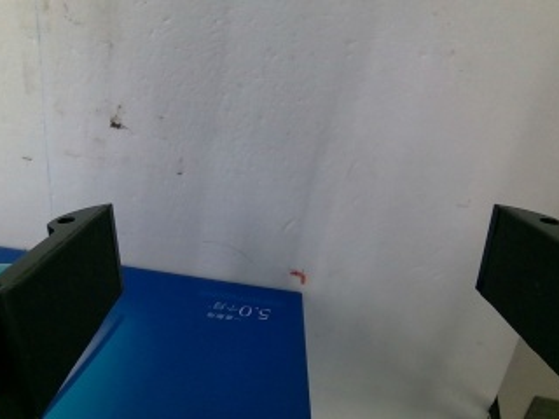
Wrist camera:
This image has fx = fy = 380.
Point <152, 187> has a depth from the camera of 21.3 cm.
The depth of point <168, 72> is 19.3 cm.
The front-to-back separation from point <556, 264> back to point <133, 201> is 14.0 cm.
From the lens, point <56, 316> is about 6.7 cm away.
Along the camera's viewing axis, point <269, 142> is 20.5 cm out.
